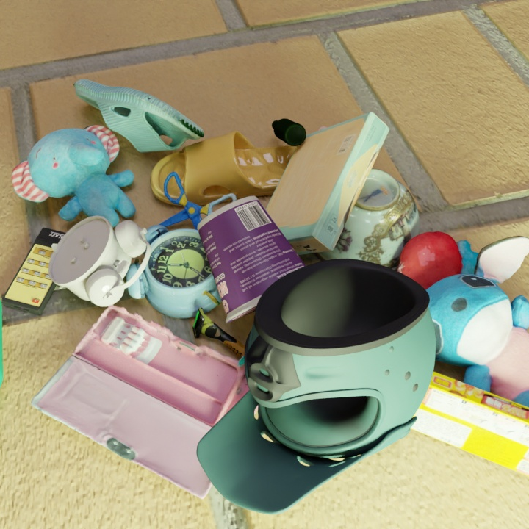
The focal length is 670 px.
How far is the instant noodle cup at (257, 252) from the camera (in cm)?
82.3
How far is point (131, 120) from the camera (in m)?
1.00
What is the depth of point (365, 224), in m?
0.87
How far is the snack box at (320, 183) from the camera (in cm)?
89.5
